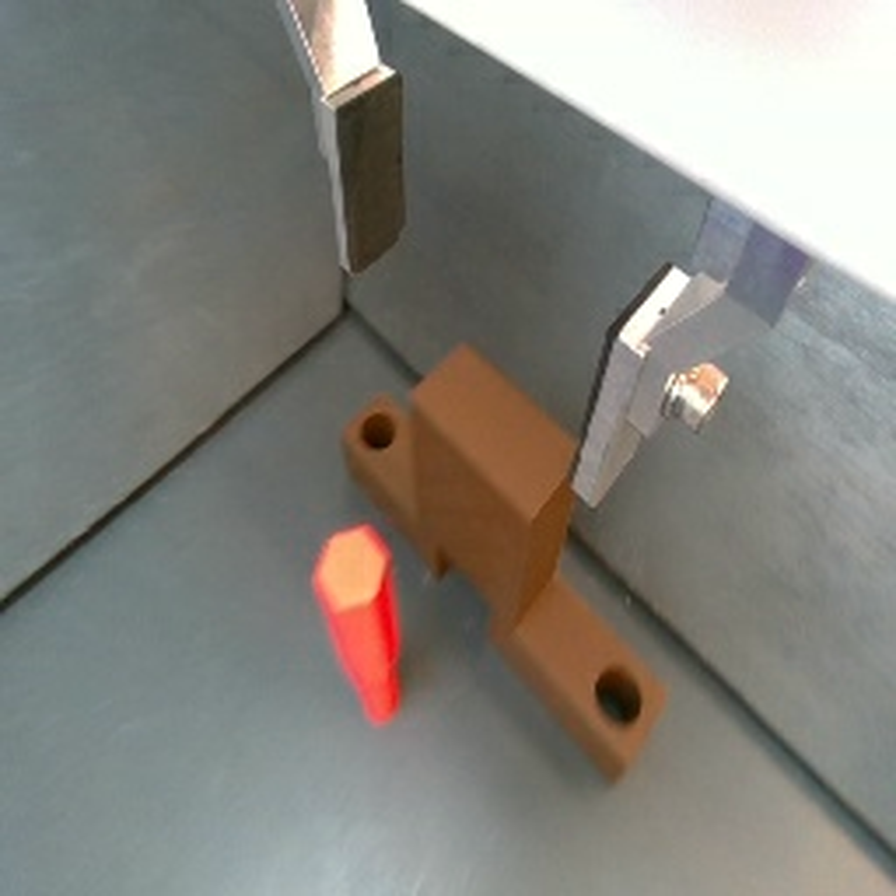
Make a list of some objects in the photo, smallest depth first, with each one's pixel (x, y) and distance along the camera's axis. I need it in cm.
red hexagonal bolt: [355, 589], 17.1 cm
brown bracket block: [474, 474], 19.7 cm

